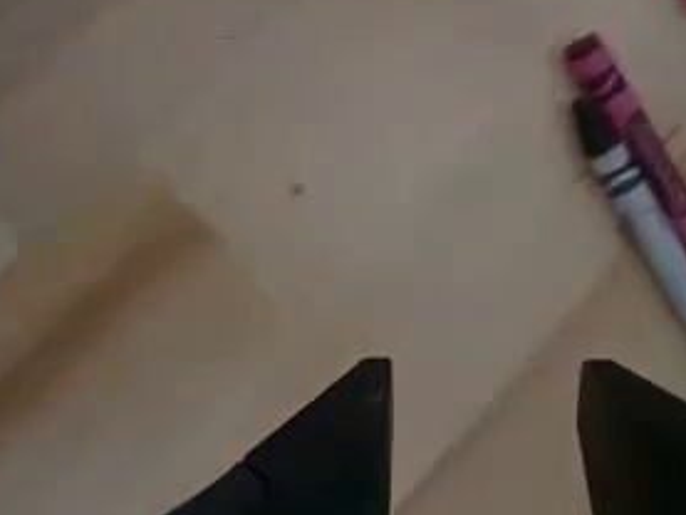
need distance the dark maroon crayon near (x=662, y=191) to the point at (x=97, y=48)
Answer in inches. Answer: Roughly 4.9 inches.
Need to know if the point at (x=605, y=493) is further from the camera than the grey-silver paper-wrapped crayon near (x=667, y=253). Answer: No
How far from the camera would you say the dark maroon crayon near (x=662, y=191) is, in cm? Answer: About 18.1 centimetres.
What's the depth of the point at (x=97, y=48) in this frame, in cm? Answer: 15.0 centimetres, roughly.
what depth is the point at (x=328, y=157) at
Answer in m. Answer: Close to 0.164 metres.
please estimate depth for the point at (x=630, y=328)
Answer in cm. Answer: It's roughly 19.0 centimetres from the lens.
